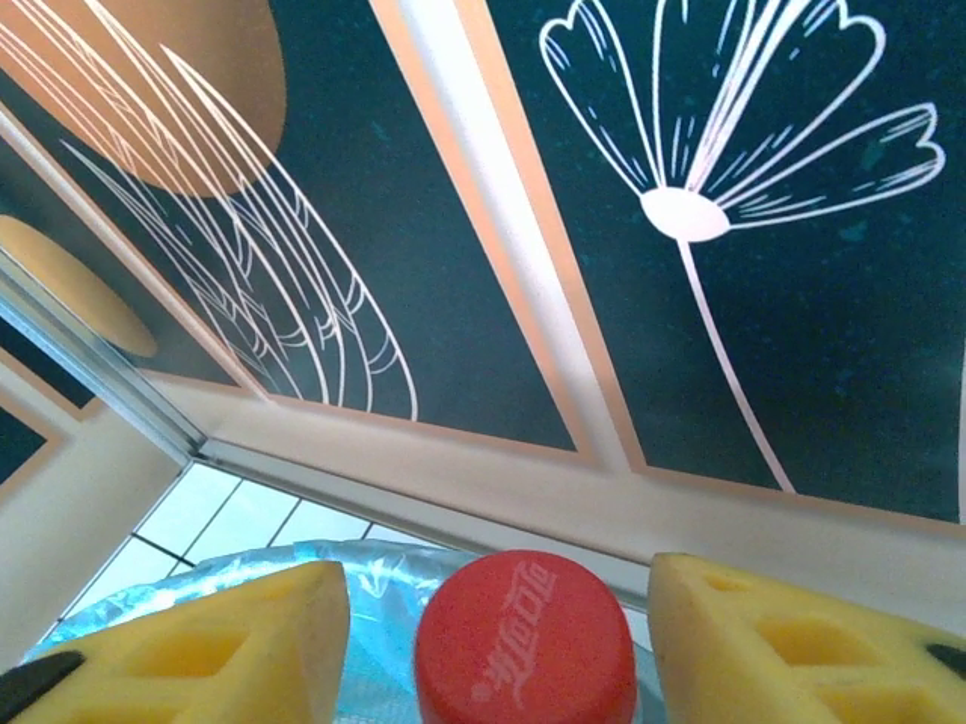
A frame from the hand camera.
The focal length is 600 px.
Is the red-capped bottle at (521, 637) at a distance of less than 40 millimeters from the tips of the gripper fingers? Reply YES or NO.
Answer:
YES
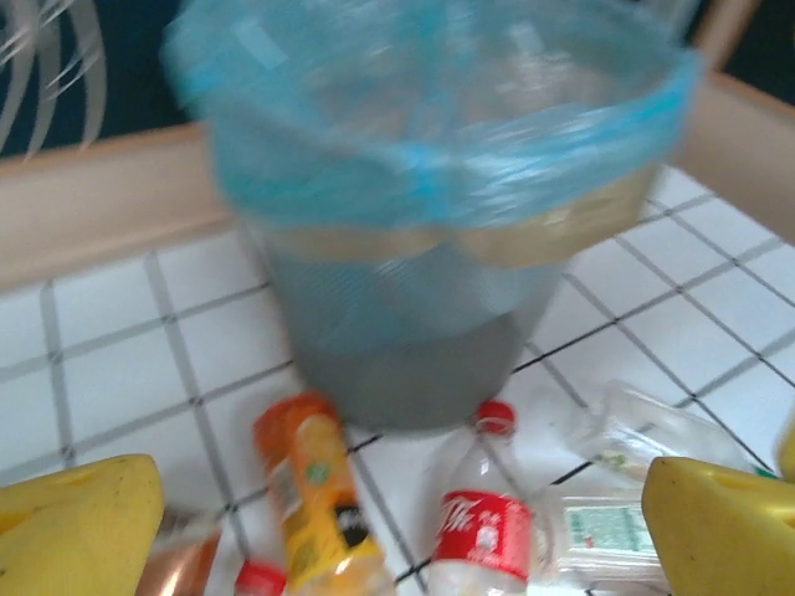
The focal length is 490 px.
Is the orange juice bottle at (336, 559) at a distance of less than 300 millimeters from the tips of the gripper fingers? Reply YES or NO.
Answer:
YES
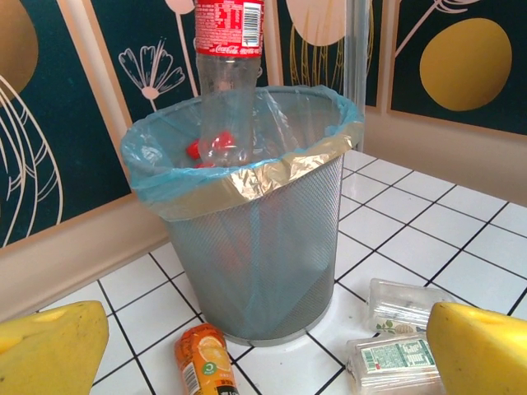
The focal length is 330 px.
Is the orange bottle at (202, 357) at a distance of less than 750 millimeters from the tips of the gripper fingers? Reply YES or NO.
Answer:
YES
